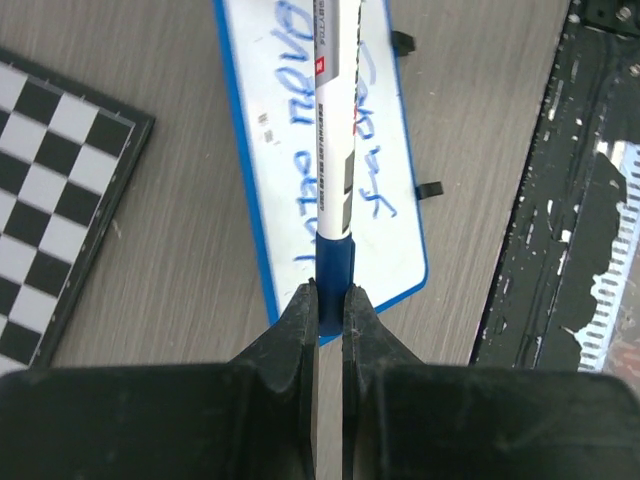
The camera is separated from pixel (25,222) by 16.1 inches.
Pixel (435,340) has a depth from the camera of 16.9 inches.
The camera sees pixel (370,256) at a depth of 12.9 inches.
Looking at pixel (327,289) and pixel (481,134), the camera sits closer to pixel (327,289).
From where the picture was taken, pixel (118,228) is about 16.9 inches away.
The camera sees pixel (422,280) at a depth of 15.6 inches.
